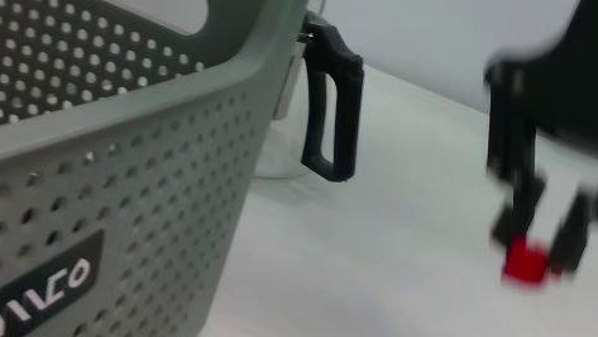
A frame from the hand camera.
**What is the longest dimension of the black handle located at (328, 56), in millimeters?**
~108 mm

